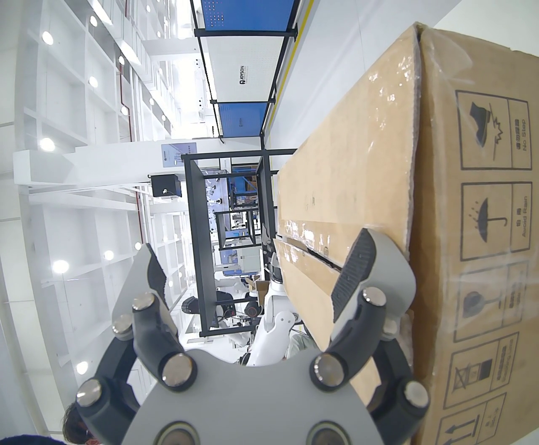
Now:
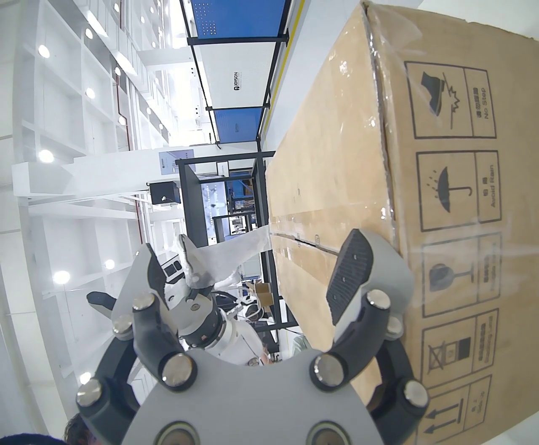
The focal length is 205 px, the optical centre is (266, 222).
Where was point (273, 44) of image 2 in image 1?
[281, 38]
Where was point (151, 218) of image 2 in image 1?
[151, 211]
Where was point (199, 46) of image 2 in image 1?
[206, 38]
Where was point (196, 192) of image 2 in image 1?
[200, 187]
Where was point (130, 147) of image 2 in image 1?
[132, 138]
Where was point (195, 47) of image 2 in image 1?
[202, 38]
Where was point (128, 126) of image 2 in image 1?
[130, 117]
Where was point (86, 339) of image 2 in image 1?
[83, 328]
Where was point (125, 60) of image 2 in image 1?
[129, 49]
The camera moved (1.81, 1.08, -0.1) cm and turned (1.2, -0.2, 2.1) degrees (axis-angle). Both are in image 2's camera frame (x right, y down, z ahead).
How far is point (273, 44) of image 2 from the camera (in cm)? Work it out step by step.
In image 1: (281, 38)
Lens distortion: too large to triangulate
Depth ≈ 197.7 cm
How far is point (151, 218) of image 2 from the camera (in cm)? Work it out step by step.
In image 1: (151, 211)
Lens distortion: small
With the camera's turn undone = (151, 211) rotated by (-1.2, 0.2, -2.1) degrees = (152, 220)
Parallax in y = 220 - 218 = 2 px, too small to triangulate
Depth ≈ 501.3 cm
